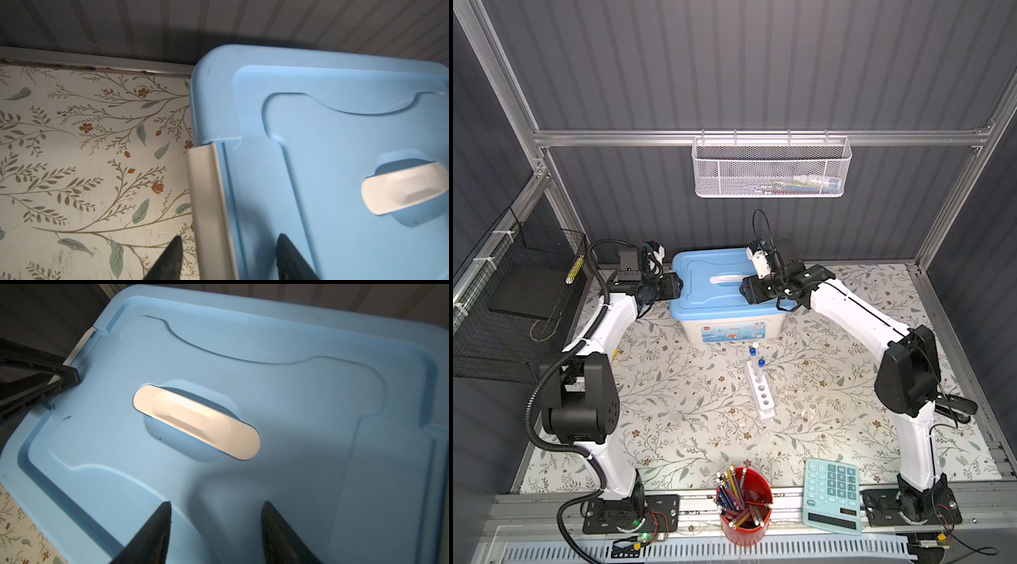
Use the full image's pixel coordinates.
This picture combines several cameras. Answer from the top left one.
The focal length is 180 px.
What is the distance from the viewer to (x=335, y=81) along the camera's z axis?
156 mm

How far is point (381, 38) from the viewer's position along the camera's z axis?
0.361 metres

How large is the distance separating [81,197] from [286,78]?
26.9 cm

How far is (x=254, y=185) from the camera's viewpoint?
0.105m

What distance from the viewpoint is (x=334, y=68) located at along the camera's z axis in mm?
154

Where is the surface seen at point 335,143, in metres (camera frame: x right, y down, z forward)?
(0.082, 0.002, 0.130)

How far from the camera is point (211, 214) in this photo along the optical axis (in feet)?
0.311

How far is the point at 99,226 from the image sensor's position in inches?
8.81

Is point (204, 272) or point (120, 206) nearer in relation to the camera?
point (204, 272)

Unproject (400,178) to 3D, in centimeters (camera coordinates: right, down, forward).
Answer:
(13.4, 2.8, 13.3)

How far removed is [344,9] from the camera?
297 millimetres

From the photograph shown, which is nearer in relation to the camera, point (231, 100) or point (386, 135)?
point (231, 100)

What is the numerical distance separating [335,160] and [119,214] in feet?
0.826

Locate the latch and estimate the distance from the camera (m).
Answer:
(206, 193), 0.098 m

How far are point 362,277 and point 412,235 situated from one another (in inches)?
2.20

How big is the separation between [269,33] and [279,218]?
31.6cm

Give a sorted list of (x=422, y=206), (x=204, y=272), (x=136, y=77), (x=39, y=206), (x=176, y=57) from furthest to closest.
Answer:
1. (x=176, y=57)
2. (x=136, y=77)
3. (x=39, y=206)
4. (x=422, y=206)
5. (x=204, y=272)

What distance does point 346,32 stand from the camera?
33.9 cm
